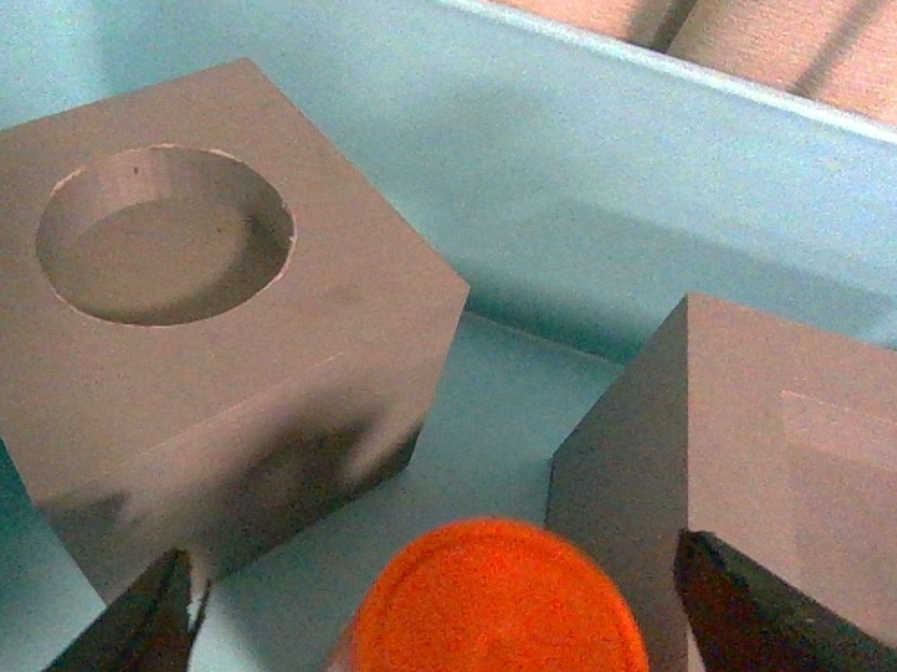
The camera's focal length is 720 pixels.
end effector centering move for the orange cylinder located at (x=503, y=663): 16 mm to the right, 18 mm down
